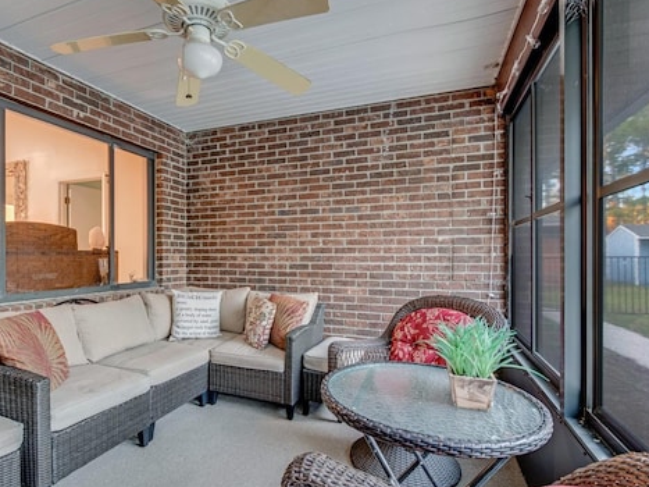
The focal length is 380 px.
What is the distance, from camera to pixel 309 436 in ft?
8.30

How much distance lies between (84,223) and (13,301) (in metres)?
1.00

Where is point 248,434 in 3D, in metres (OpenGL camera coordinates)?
(-0.52, -1.29, -2.49)

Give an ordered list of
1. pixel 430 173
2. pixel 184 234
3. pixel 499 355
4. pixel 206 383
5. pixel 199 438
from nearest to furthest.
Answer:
pixel 499 355 < pixel 199 438 < pixel 206 383 < pixel 430 173 < pixel 184 234

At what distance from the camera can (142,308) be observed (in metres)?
3.06

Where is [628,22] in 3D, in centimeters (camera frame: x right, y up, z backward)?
(103, 75, -147)

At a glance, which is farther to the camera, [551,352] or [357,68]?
[357,68]

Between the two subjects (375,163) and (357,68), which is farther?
(375,163)

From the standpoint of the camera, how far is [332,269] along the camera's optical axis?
370 centimetres

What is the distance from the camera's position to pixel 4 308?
2287 mm

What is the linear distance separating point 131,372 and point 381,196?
8.20 feet

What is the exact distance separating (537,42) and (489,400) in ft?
5.73

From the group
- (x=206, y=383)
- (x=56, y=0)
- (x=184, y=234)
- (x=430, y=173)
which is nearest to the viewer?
(x=56, y=0)

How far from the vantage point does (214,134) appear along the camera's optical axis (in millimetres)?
4106

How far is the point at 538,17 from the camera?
194 cm

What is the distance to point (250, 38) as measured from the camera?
2.37 metres

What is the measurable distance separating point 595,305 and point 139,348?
2816mm

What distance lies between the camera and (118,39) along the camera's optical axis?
5.64 feet

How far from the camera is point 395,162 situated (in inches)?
140

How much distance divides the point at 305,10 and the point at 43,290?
8.74 feet

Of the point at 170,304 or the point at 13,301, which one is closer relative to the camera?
the point at 13,301

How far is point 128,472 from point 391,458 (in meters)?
1.47

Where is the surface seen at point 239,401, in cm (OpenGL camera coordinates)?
(-71, -130, -305)
